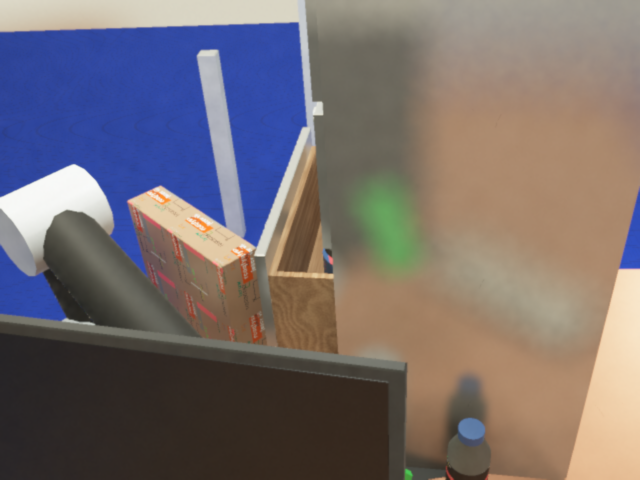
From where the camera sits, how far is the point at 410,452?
2.822 feet

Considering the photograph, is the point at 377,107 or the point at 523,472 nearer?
the point at 377,107

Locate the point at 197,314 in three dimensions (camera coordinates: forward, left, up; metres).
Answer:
(0.886, 0.163, -0.099)

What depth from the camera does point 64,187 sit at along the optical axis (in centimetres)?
80.9

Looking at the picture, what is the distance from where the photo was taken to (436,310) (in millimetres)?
714

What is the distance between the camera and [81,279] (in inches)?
29.30

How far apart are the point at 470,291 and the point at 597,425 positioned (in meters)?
0.372

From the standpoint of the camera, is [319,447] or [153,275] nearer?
[319,447]

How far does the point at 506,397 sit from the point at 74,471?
1.609 ft

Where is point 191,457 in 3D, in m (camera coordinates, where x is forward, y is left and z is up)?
(0.440, 0.085, -0.143)

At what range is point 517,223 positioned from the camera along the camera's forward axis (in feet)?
2.088

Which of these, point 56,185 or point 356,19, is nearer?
point 356,19

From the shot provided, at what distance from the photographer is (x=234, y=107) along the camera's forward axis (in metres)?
4.033

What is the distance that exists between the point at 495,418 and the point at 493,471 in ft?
0.337

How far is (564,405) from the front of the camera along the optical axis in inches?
30.27

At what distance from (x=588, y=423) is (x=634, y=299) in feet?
0.966

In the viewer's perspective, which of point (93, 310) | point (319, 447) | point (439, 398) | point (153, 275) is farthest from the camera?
point (153, 275)

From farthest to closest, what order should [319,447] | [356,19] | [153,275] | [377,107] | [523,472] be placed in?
[153,275] > [523,472] > [377,107] > [356,19] > [319,447]

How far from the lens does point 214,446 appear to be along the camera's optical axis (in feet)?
1.401

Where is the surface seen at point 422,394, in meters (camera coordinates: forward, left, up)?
(0.794, -0.122, -0.184)

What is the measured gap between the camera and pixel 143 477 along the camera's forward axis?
468mm

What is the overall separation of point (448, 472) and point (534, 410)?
12.6cm

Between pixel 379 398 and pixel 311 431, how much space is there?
55 millimetres
